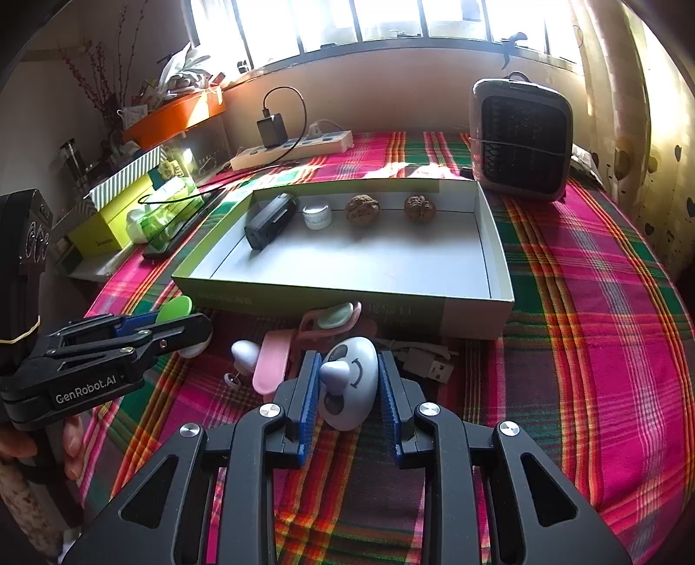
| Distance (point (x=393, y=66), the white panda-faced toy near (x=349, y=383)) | 588 mm |
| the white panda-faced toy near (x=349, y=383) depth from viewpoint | 110 mm |
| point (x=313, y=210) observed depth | 244 mm |
